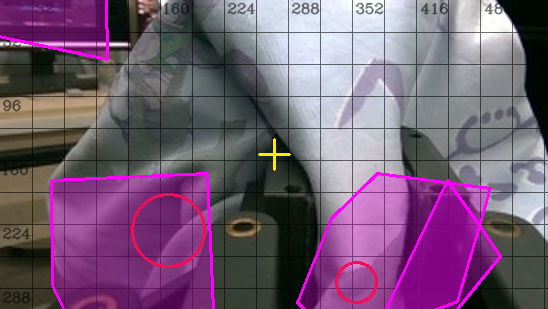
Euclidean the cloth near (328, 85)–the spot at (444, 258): 42 millimetres
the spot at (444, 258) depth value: 81 millimetres
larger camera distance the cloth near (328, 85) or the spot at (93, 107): the spot at (93, 107)
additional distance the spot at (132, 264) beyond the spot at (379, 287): 63 millimetres
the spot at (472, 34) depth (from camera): 126 millimetres
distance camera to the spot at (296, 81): 90 millimetres
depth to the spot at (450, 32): 124 millimetres
